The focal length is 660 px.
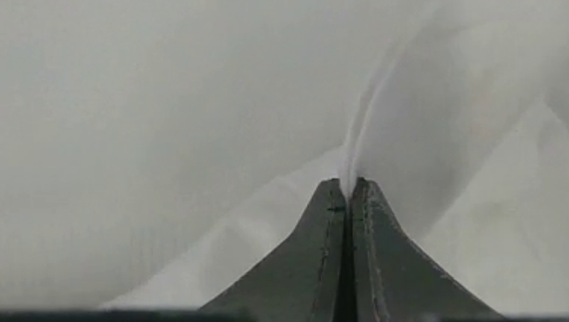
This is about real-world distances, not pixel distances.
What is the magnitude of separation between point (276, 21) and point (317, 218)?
0.169 metres

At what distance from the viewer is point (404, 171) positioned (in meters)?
0.203

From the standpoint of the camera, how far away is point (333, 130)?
0.261 meters

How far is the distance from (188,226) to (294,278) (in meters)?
0.183

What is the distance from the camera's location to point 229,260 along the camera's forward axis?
26.1 cm

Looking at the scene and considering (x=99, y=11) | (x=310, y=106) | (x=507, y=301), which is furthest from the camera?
(x=99, y=11)

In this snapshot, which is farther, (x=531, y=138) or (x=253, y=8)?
(x=253, y=8)

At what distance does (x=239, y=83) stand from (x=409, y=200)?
0.099 m

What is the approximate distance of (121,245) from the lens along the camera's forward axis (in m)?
0.273

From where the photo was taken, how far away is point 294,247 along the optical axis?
10.3 cm

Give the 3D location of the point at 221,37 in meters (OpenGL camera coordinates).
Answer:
(-0.025, 0.052, -0.274)

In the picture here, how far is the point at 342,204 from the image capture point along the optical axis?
12.4 cm

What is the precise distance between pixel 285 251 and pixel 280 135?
16.6cm

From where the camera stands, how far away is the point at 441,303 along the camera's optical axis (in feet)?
0.262

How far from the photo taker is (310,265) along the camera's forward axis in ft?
0.310

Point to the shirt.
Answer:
(475, 58)

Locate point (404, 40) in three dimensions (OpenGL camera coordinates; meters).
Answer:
(0.048, 0.048, -0.255)

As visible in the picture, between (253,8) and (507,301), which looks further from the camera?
(253,8)
